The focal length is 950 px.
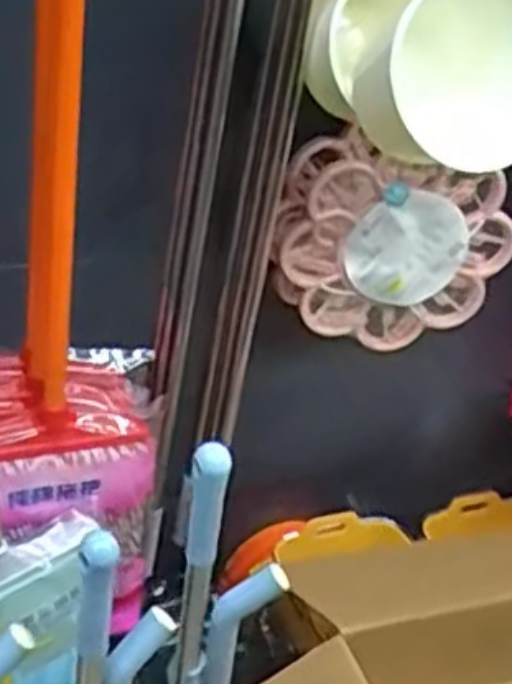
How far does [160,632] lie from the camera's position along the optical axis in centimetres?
77.0

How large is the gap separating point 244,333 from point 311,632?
41.4 cm

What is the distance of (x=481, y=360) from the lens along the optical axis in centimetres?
154.5

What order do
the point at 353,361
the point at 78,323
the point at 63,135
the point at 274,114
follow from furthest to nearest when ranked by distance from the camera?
the point at 353,361
the point at 78,323
the point at 274,114
the point at 63,135

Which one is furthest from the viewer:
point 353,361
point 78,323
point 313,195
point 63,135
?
point 353,361

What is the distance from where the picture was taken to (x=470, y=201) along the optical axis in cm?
112.2

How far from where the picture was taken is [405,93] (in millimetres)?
789

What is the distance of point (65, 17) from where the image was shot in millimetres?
727

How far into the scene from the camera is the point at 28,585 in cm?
96.3

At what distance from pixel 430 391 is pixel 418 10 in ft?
2.815

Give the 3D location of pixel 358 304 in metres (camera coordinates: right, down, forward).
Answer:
(0.124, -0.047, 1.177)

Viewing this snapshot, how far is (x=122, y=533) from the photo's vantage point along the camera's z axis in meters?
1.068

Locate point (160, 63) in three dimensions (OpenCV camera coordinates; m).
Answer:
(-0.101, -0.295, 0.995)

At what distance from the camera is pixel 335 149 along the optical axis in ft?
3.692

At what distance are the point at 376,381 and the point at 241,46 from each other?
0.721 m

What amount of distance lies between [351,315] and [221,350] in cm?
18.6

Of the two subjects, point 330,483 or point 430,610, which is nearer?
point 430,610

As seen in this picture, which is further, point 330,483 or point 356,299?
point 330,483

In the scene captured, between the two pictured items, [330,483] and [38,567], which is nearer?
[38,567]

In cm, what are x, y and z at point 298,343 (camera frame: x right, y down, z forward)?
(6.4, 0.2, 145.0)

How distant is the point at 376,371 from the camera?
149.8 cm

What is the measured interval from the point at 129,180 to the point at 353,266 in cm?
28.2

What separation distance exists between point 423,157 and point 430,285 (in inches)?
13.66
